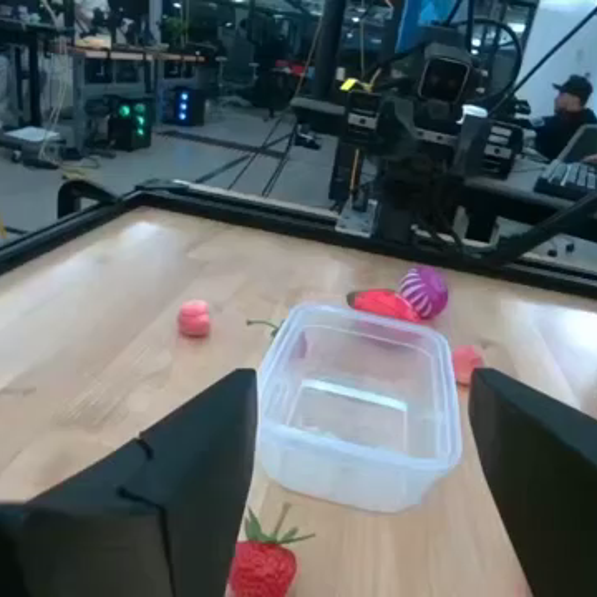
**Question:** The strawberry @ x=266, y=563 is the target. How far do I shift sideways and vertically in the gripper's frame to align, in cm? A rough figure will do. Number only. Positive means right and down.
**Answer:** [-3, 14]

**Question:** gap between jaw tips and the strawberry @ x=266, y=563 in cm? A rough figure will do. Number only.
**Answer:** 17

